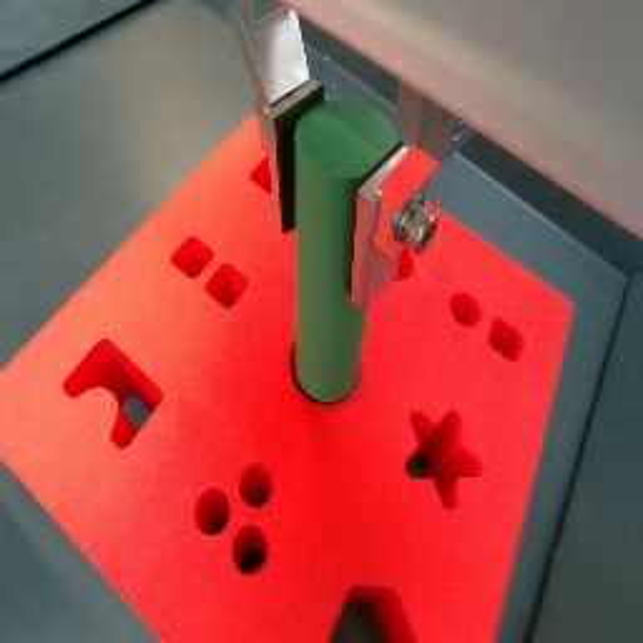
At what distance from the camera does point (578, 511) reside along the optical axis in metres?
0.22

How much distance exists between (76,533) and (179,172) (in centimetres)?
22.0

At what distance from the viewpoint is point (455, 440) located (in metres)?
0.20

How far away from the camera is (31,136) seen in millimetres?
312

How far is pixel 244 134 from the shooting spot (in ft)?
0.87

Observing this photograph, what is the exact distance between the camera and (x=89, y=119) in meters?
0.33

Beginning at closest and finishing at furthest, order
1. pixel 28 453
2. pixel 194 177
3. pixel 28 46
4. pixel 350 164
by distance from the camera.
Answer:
1. pixel 350 164
2. pixel 28 453
3. pixel 194 177
4. pixel 28 46

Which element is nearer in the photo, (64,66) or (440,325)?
(440,325)

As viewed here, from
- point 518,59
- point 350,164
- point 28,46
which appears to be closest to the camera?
point 518,59

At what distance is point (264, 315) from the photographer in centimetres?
20.8

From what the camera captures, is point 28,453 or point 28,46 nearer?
point 28,453

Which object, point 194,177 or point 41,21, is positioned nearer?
point 194,177

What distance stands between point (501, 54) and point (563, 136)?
1.4 cm

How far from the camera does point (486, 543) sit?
172mm

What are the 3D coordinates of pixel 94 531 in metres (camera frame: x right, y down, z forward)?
(-0.090, 0.064, 0.158)

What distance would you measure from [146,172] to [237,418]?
20.1 centimetres

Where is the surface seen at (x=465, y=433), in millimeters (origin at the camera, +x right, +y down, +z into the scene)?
(75, 41, 193)

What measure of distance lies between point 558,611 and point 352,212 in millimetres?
192

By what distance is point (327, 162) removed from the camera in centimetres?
11.7

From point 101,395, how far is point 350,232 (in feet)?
0.43

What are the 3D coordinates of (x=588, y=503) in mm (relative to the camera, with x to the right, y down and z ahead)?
(157, 78, 222)

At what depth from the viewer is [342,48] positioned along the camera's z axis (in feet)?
1.26

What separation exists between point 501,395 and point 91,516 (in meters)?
0.20
